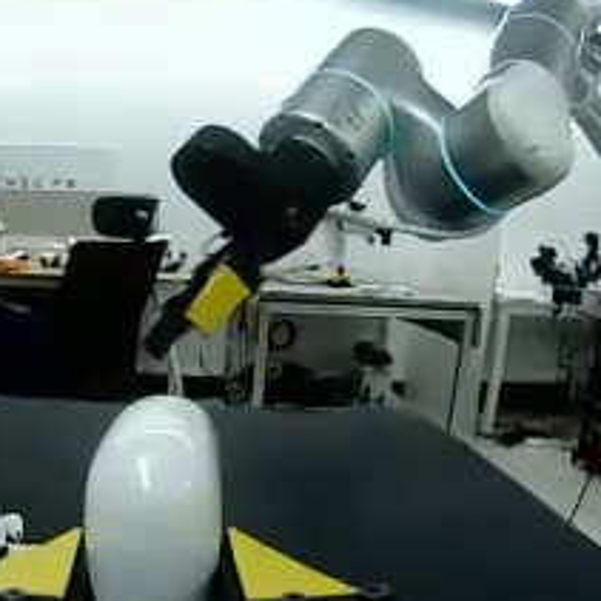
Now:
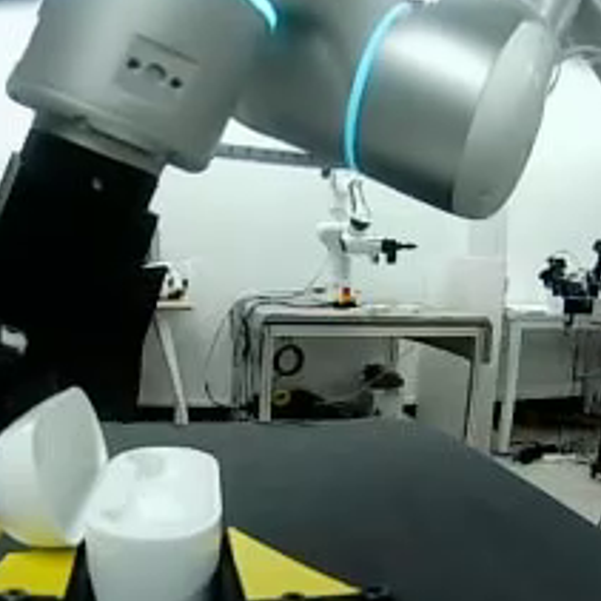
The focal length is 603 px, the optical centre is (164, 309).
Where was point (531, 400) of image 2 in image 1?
[516, 383]
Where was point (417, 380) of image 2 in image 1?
[405, 357]
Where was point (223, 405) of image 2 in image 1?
[216, 376]
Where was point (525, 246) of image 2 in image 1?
[517, 233]
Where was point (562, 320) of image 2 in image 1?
[550, 308]
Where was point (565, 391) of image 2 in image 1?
[550, 377]
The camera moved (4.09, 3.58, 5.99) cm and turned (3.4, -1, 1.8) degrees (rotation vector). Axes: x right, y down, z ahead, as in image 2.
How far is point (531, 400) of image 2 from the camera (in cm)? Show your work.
Match in image 1: (516, 383)
Lens distortion: too large to triangulate
Estimated depth ≈ 318.6 cm
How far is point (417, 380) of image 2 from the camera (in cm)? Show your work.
Match in image 1: (405, 357)
Lens distortion: too large to triangulate
Estimated depth ≈ 324.3 cm
